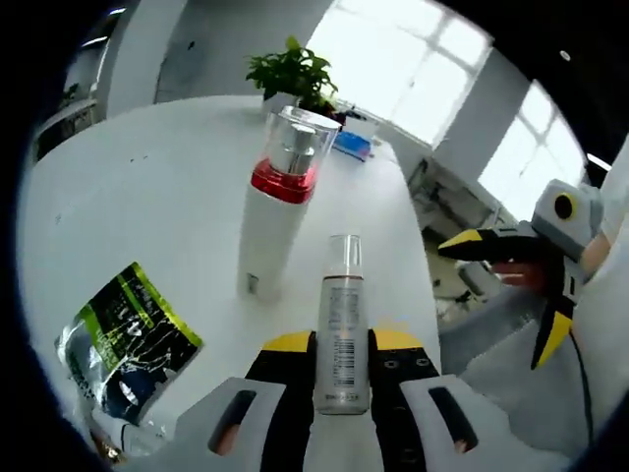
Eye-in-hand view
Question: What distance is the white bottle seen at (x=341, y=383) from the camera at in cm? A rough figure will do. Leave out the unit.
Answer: 8

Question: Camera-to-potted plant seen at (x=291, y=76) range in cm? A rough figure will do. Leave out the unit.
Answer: 57

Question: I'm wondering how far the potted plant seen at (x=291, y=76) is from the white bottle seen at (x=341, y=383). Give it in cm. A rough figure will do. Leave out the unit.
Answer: 84

